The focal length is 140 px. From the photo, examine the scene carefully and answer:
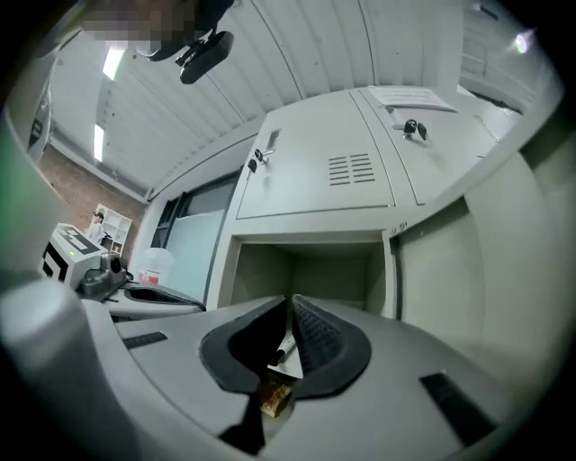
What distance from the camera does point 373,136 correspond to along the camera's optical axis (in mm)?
195

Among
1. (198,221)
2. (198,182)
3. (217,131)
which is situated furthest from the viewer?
(198,182)

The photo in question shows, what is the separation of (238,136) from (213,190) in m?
1.028

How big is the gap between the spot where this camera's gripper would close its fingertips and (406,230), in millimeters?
131

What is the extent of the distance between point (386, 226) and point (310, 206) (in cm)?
10.4

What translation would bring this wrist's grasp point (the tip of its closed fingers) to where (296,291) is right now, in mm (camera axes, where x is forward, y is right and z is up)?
(439, 38, -212)

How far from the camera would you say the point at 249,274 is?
277 millimetres

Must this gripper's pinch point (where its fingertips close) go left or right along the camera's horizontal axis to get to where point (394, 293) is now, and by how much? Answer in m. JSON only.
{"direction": "right", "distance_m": 0.117}

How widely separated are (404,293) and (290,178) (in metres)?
0.231

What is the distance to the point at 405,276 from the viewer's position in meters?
0.112

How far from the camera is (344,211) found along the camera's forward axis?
17.2cm

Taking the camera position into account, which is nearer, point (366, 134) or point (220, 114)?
point (366, 134)

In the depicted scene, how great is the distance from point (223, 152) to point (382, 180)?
1886 mm

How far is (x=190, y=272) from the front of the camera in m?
1.438

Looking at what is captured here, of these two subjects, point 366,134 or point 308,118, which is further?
point 308,118

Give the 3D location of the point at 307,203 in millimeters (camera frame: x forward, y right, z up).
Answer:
(200, 27, 37)

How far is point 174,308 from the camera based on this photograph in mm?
98

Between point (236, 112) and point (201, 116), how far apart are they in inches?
19.73

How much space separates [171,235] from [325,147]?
2.926m

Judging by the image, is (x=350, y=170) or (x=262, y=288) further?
(x=262, y=288)

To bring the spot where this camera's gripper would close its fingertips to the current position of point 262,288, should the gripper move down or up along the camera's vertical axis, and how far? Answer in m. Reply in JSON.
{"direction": "down", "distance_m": 0.097}

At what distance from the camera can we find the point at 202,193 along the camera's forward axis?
221.2 centimetres

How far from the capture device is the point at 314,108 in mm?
303

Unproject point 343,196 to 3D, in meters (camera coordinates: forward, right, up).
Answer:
(0.180, 0.076, 0.045)

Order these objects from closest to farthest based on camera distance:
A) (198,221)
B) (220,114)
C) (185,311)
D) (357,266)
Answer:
(185,311)
(357,266)
(220,114)
(198,221)

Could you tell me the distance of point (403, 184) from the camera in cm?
14.8

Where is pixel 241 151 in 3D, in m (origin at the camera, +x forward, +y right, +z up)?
(1.475, -0.577, 0.938)
